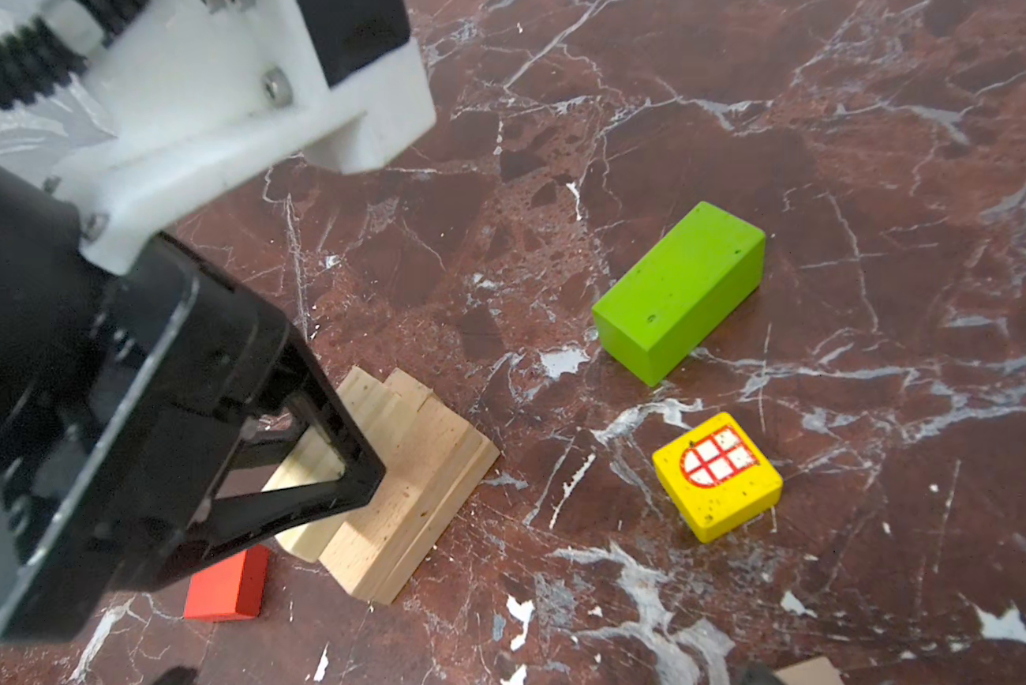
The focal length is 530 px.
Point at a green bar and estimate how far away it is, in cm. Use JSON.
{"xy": [698, 274], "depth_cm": 20.0}
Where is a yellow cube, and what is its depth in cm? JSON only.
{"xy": [719, 478], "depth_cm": 17.4}
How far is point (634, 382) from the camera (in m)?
0.223
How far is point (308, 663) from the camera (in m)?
0.224
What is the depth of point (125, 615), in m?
0.276
